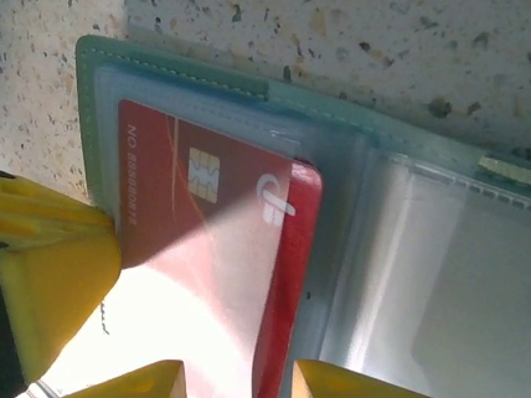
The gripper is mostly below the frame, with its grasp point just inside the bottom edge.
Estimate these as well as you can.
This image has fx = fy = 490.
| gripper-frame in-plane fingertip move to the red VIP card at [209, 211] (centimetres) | 0.7 to the left / 2.3 up |
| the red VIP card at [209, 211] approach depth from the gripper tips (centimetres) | 2.9 |
